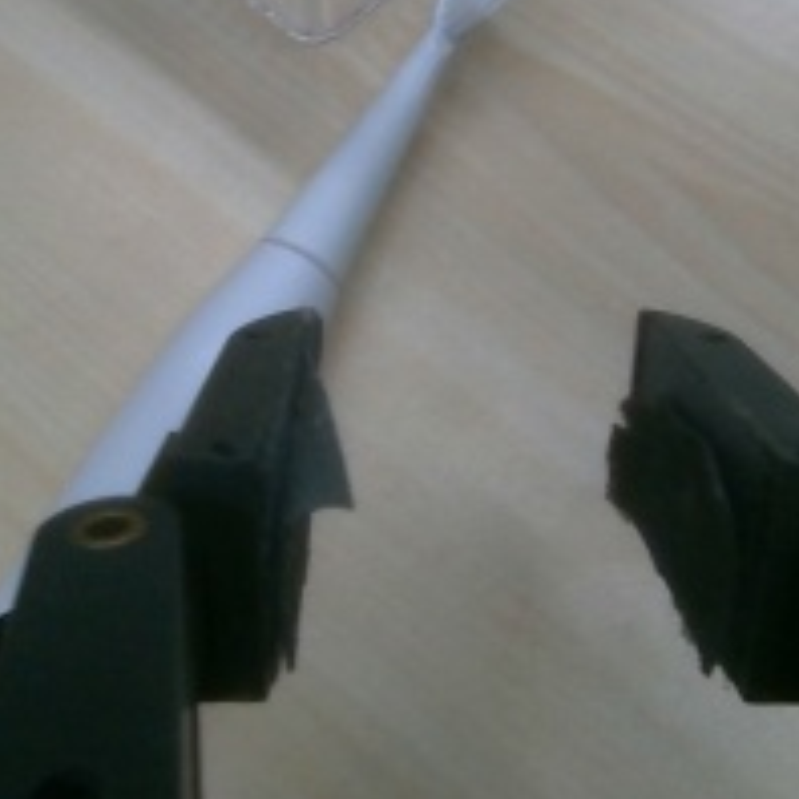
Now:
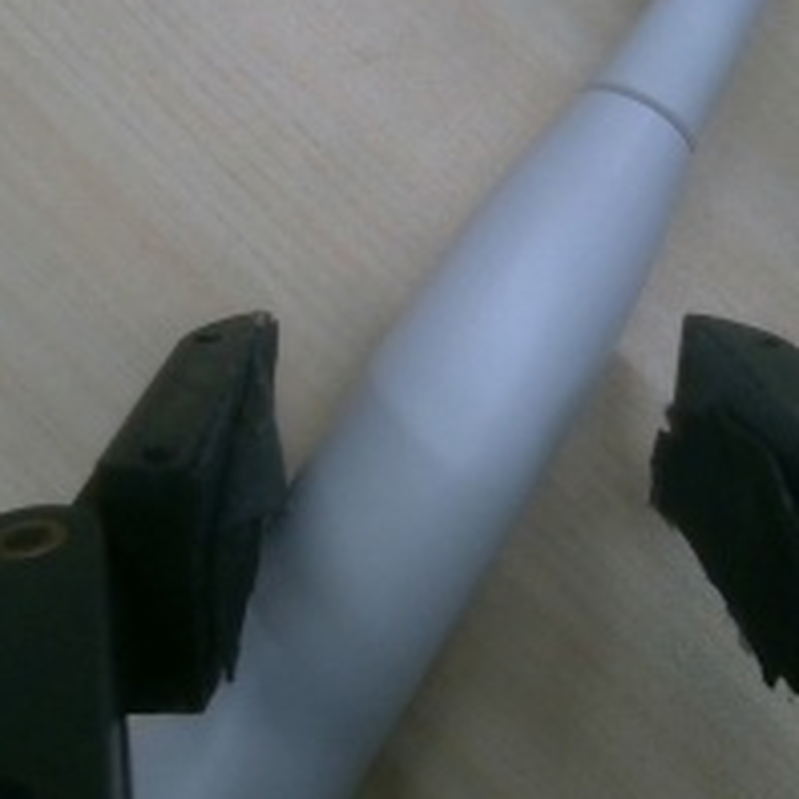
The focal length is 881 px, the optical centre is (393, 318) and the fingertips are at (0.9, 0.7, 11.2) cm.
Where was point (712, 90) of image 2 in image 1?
[347, 238]
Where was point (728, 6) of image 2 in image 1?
[358, 176]
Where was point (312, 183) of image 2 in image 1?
[71, 336]
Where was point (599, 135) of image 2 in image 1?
[260, 275]
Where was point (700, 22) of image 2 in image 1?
[336, 189]
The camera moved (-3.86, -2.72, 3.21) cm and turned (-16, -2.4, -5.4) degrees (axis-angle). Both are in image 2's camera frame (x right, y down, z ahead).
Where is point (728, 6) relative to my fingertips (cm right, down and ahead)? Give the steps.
Match in image 1: (358, 176)
Lens distortion: small
Corrected for the turn = (358, 176) rotated by (16, 2.4, 5.4) degrees = (421, -96)
Shift in x = 421 − 728 = -307 px
Pixels from centre = 421 − 393 = 28 px
Depth = (focal length × move right − pixels from centre × move ahead) ÷ shift = (881 × (-3.86) − 28 × 3.21) ÷ (-307) = (-3400.66 − 89.88) ÷ (-307) = -3490.54 ÷ (-307) = 11.4 cm
Right of the camera = (x − centre x) × depth ÷ focal length = (728 − 393) × 11.4 ÷ 881 = 4.3 cm
Down from the camera = (y − centre y) × depth ÷ focal length = (6 − 318) × 11.4 ÷ 881 = -4.0 cm
Offset = (right, down, depth) − fingertips = (4.3, -4.0, 11.4) − (0.9, 0.7, 11.2) = (3.4, -4.7, 0.2) cm
Between the fingers? no
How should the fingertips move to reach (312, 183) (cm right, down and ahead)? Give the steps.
Match in image 1: (71, 336)
Lens distortion: small
Corrected for the turn = (71, 336) rotated by (16, 2.4, 5.4) degrees = (112, 57)
Shift in x = 112 − 312 = -200 px
Pixels from centre = 112 − 393 = -281 px
Depth = (focal length × move right − pixels from centre × move ahead) ÷ shift = (881 × (-3.86) − (-281) × 3.21) ÷ (-200) = (-3400.66 − (-902.01)) ÷ (-200) = -2498.65 ÷ (-200) = 12.5 cm
Right of the camera = (x − centre x) × depth ÷ focal length = (312 − 393) × 12.5 ÷ 881 = -1.1 cm
Down from the camera = (y − centre y) × depth ÷ focal length = (183 − 318) × 12.5 ÷ 881 = -1.9 cm
Offset = (right, down, depth) − fingertips = (-1.1, -1.9, 12.5) − (0.9, 0.7, 11.2) = (-2.0, -2.6, 1.3) cm
Between the fingers? no
